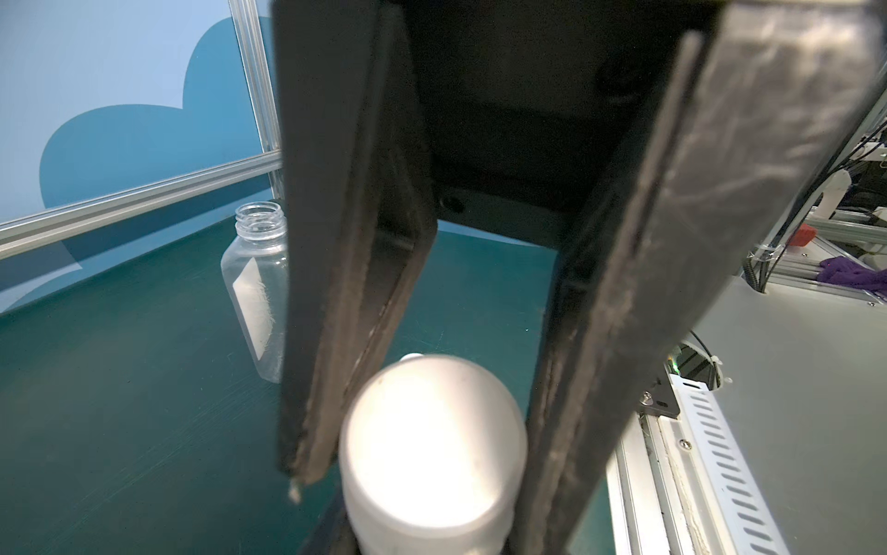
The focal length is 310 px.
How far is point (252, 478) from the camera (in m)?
0.24
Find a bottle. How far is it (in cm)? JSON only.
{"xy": [254, 259], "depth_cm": 24.4}
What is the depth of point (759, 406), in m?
0.34
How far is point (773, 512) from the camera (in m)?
0.25
